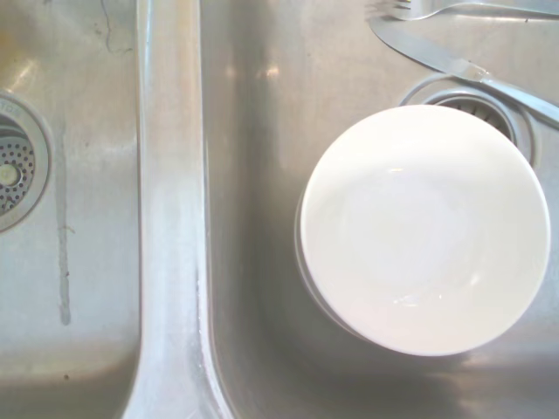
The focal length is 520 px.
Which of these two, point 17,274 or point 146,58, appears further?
point 17,274

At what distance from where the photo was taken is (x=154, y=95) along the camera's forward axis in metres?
0.24

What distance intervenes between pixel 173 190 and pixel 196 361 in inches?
3.00

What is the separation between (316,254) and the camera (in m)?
0.34

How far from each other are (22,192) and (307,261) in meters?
0.26

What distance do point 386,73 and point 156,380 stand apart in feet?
1.03

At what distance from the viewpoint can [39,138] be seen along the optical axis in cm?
43.6

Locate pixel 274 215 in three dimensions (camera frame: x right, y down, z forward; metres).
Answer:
(-0.010, 0.002, 0.428)

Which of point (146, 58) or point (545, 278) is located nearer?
point (146, 58)

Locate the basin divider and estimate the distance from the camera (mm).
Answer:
(170, 219), 234 mm

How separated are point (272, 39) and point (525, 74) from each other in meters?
0.21

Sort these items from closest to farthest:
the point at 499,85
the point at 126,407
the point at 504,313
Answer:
the point at 126,407 < the point at 504,313 < the point at 499,85

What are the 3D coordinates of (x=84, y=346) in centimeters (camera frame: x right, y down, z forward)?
(-16.2, 10.7, 42.3)

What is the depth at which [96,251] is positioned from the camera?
42.8cm

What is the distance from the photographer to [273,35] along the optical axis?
0.44 meters

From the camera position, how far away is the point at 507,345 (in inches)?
16.73

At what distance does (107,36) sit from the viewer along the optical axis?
440 mm

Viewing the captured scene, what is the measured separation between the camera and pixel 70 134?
43.5cm

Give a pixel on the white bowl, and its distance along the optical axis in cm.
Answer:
(424, 229), 35.5 cm
